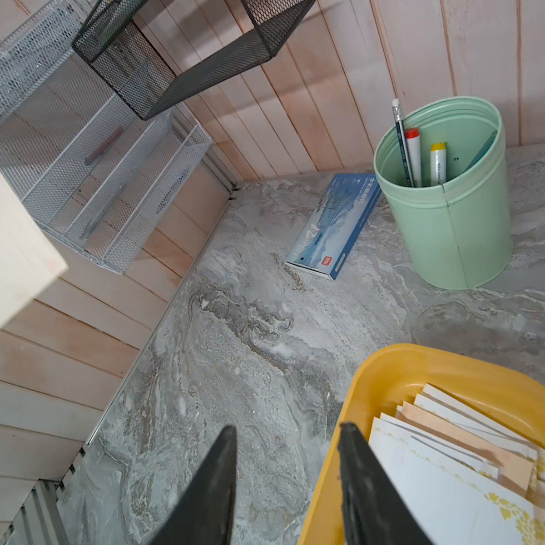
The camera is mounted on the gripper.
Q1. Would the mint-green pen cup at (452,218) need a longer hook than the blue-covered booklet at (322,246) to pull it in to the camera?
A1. no

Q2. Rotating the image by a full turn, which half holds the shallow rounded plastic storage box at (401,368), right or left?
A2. right

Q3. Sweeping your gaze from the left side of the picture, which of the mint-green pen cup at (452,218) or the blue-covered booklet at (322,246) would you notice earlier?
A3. the blue-covered booklet

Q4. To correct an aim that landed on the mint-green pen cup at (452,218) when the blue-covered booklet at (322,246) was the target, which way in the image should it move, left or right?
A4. left

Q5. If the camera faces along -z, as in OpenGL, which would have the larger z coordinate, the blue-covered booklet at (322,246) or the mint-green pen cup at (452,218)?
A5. the mint-green pen cup

